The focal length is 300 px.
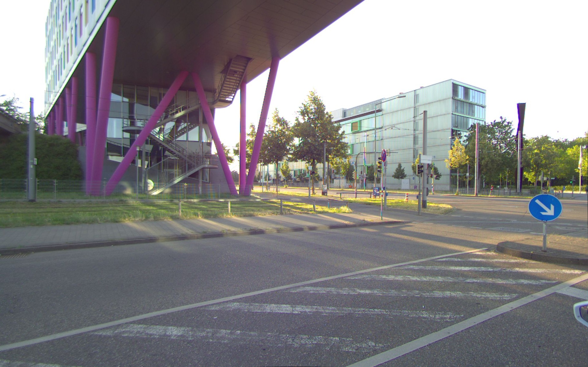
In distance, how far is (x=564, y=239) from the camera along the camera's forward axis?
793 cm

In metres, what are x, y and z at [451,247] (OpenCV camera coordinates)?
(3.93, 1.50, 7.62)

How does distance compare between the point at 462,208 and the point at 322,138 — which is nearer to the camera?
the point at 462,208

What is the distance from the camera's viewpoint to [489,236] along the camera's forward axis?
925 cm

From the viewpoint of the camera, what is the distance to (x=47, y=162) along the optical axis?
28840 mm

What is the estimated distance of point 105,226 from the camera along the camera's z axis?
9573 mm

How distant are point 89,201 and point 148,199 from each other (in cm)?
351

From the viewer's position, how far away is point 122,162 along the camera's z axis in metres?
26.9

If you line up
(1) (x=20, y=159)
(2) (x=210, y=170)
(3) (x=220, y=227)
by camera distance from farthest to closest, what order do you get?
(2) (x=210, y=170) → (1) (x=20, y=159) → (3) (x=220, y=227)

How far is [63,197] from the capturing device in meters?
20.6

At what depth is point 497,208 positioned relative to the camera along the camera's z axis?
19.5m

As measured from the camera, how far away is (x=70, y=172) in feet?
95.1

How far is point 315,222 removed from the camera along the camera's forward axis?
11827mm

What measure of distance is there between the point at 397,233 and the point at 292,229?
3507mm

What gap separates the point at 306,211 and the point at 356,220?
3266 mm

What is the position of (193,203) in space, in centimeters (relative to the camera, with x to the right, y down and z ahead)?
(-664, 111, 1947)

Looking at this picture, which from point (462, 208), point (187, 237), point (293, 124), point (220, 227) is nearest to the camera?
point (187, 237)

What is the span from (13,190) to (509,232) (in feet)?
111

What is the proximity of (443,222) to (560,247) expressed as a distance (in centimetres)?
604

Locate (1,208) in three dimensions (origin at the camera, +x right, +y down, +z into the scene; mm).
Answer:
(-14582, 1077, 14900)

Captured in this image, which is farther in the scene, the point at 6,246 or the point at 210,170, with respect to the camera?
the point at 210,170

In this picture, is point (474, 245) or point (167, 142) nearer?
point (474, 245)

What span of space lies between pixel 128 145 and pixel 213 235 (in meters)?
22.4
